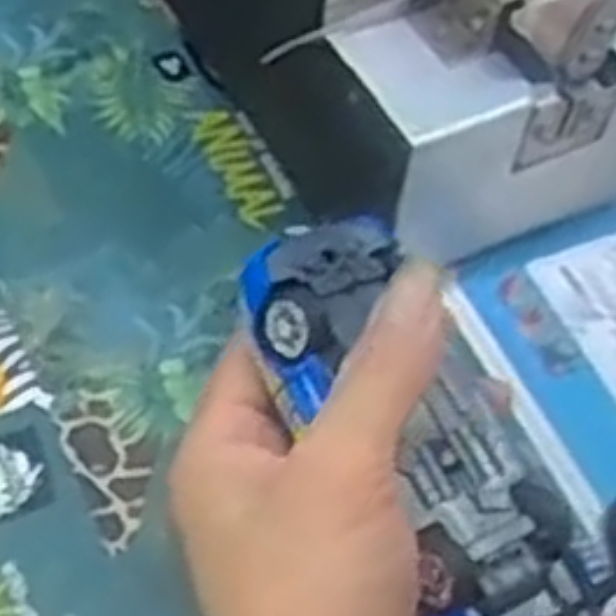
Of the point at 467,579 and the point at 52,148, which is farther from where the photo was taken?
the point at 52,148

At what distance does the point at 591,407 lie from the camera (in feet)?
1.657

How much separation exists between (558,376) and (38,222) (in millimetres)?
187

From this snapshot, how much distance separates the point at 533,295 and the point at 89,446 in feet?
0.535

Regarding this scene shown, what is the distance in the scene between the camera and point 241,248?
0.528 meters

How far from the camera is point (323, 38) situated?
0.483m

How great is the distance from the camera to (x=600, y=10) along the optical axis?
0.472 m

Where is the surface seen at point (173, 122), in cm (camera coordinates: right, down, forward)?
(-5.1, -7.0, 56.7)

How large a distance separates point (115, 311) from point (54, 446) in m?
0.057

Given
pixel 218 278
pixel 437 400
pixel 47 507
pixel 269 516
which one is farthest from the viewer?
pixel 218 278

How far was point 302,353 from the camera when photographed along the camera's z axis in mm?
404

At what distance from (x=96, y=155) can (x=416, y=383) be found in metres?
0.222

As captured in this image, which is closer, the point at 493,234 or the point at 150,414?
the point at 150,414

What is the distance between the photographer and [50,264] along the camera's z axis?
1.710 ft

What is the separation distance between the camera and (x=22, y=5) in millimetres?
600

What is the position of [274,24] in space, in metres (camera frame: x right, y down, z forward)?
(-0.012, -0.099, 0.523)

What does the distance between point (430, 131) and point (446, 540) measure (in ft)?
0.456

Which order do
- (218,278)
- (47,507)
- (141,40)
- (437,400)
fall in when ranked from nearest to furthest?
(437,400), (47,507), (218,278), (141,40)

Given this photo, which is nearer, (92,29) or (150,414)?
(150,414)

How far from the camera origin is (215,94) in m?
0.574

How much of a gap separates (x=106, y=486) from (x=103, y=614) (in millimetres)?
43

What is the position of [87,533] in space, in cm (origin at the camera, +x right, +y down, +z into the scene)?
(-6.7, 6.9, 46.1)

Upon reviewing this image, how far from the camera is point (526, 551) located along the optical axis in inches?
16.03
